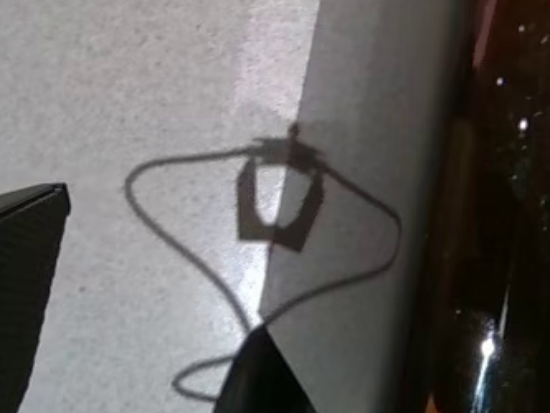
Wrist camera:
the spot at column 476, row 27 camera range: 200 millimetres
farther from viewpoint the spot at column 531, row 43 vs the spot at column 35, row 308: the spot at column 531, row 43
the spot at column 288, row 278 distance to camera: 456 millimetres
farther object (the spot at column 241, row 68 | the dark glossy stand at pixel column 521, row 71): the spot at column 241, row 68
